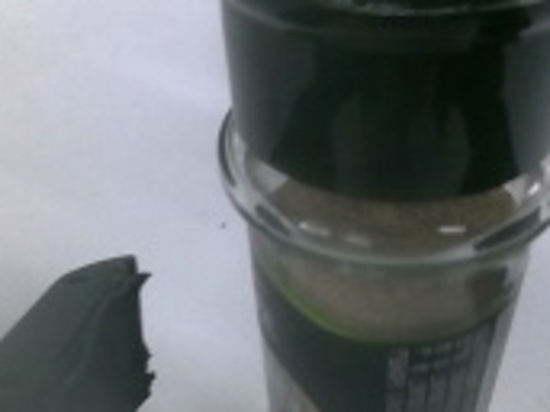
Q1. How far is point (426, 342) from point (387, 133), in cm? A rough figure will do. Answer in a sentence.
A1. The distance of point (426, 342) from point (387, 133) is about 3 centimeters.

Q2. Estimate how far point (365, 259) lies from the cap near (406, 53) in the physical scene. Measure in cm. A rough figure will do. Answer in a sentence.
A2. As the crow flies, the cap near (406, 53) to point (365, 259) is 2 centimeters.

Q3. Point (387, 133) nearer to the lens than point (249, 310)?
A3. yes

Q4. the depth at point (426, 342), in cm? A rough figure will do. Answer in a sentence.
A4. Point (426, 342) sits 8 centimeters from the camera.

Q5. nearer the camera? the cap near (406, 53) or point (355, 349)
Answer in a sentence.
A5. Of the cap near (406, 53) and point (355, 349), the shallower in depth is the cap near (406, 53).

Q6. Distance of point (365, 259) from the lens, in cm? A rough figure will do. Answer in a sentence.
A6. The estimated depth of point (365, 259) from the camera is 7 centimeters.

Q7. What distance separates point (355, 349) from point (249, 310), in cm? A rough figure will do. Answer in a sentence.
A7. Point (355, 349) and point (249, 310) sit about 8 centimeters from each other.

